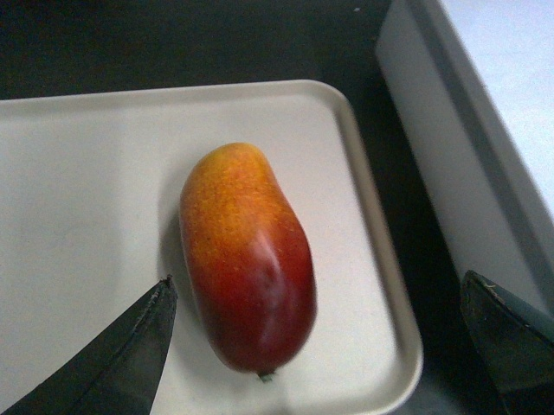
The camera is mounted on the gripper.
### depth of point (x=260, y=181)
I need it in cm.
Approx. 17.9 centimetres.

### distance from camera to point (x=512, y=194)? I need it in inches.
Approx. 5.6 inches.

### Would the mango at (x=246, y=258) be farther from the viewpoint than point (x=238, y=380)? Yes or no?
No.

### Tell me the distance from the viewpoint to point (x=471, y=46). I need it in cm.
Approx. 17.5 centimetres.

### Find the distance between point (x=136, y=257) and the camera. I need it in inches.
Approx. 8.2 inches.

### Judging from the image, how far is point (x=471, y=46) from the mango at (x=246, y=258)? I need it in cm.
Approx. 15.4 centimetres.

